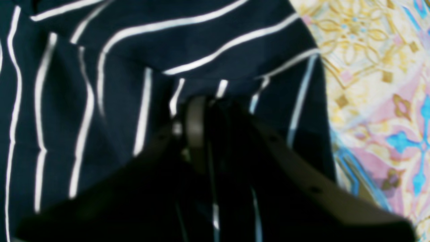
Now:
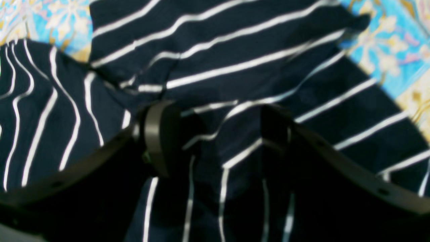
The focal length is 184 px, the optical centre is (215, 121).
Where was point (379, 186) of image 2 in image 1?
on the gripper
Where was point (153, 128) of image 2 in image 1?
moved
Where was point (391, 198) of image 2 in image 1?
on the gripper
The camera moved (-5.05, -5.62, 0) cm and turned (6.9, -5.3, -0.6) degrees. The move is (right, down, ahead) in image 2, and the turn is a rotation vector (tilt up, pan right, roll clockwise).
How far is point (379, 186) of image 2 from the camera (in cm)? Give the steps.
Same point in image 1: it moves with the camera, so can't triangulate
Depth by eye ≈ 5.4 cm
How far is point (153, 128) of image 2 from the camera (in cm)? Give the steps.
Same point in image 1: it moved, so can't triangulate
Depth by eye ≈ 8.4 cm
